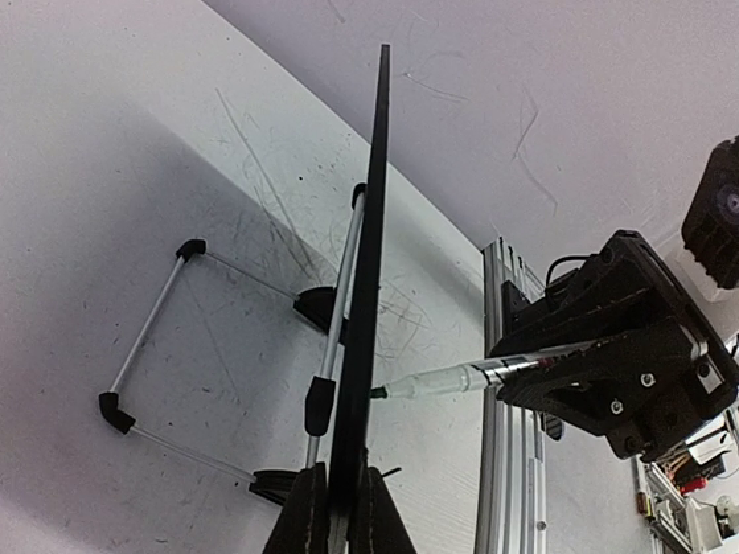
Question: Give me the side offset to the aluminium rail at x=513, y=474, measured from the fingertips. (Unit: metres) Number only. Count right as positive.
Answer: 0.181

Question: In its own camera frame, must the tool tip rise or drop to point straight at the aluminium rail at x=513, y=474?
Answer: down

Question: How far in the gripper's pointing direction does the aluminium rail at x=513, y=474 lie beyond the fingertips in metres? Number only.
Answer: 0.215

